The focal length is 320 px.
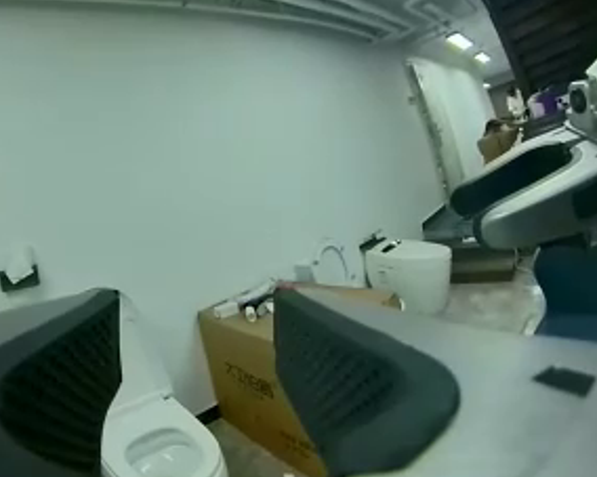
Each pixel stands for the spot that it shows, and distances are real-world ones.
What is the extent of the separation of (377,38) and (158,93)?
3.052 metres

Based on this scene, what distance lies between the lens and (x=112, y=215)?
4.521ft

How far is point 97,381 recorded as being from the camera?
0.330 feet

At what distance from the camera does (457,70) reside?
601.7 cm

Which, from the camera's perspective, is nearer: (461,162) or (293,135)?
(293,135)

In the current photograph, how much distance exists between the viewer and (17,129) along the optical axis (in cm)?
100.7

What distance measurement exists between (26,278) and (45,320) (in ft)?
4.694

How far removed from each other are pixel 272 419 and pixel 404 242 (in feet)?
6.241

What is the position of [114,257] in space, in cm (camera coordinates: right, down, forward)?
(-86.5, 13.4, 139.4)

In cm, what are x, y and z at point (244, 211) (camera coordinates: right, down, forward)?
(-32.6, -16.2, 197.9)

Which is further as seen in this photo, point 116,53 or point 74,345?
point 116,53

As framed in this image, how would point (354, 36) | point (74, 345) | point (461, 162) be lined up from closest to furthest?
point (74, 345)
point (354, 36)
point (461, 162)

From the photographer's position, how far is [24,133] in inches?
40.59

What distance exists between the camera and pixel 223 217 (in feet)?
6.117

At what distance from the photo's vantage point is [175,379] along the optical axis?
1.644 m

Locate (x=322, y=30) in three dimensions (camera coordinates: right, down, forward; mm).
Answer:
(359, -2059, 2834)

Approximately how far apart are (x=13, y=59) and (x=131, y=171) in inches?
33.65

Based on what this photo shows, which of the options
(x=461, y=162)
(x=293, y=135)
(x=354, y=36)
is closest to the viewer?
(x=293, y=135)

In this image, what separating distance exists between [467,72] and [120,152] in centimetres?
784.3

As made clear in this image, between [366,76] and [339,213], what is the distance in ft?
5.782

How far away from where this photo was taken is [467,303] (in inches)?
104.16

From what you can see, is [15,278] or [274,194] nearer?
[15,278]

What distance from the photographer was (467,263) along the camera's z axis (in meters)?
3.142
